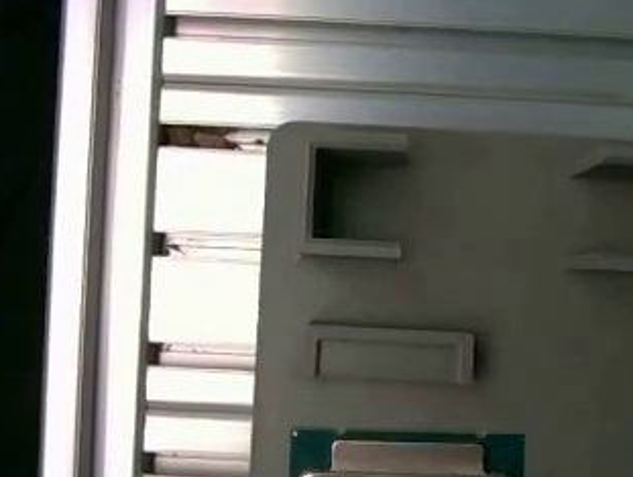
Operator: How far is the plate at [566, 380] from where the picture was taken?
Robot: 28.1 cm
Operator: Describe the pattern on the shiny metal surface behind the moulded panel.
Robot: The metal surface has parallel horizontal grooves running across it.
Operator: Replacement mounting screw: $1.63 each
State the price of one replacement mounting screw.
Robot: $1.63 each
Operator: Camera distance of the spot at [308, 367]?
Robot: 27.6 cm
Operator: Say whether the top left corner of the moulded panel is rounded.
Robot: Yes, the top left corner of the panel is rounded.
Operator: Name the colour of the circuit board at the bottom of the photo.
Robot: The circuit board is dark green.
